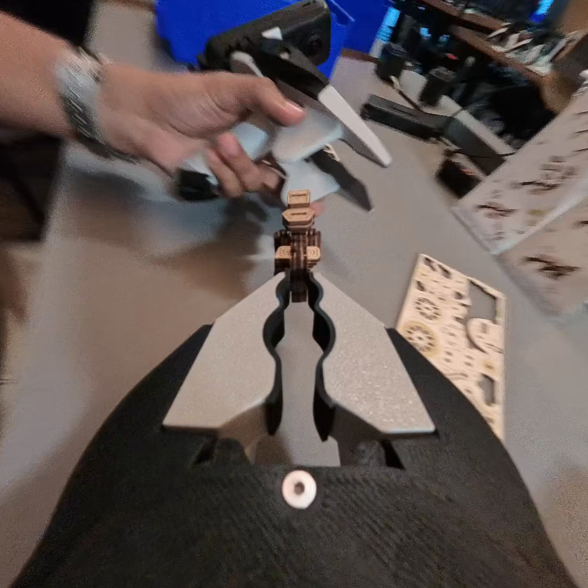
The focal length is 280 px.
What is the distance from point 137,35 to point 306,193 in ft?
1.799

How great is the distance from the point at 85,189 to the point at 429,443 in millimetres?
308

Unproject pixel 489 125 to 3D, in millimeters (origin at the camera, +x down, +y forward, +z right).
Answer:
(-1190, 1938, 1386)

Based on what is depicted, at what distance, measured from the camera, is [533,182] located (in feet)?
0.992

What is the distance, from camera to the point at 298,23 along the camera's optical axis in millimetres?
235

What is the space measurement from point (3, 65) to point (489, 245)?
0.468m

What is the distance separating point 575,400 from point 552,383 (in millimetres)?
20

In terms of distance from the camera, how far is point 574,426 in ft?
0.686

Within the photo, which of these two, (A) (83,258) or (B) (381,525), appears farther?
(A) (83,258)

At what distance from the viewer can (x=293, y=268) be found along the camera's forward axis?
148mm

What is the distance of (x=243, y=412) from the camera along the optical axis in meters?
0.067

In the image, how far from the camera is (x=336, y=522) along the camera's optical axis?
0.045 m

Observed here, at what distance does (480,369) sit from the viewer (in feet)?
0.724

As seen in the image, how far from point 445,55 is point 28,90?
2.579 metres

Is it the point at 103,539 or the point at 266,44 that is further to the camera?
the point at 266,44

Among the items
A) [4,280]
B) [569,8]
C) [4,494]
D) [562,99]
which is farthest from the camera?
[569,8]

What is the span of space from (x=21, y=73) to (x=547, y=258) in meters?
0.481

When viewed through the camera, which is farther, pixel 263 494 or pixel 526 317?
pixel 526 317

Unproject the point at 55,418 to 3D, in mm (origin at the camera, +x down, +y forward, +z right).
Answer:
(66, 149, -125)

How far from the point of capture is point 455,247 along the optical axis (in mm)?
320

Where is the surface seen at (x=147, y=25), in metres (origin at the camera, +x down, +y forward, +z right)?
(-0.479, 0.509, -0.260)

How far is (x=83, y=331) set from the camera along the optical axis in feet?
0.583

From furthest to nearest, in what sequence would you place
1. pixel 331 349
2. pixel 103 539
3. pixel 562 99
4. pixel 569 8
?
pixel 569 8, pixel 562 99, pixel 331 349, pixel 103 539
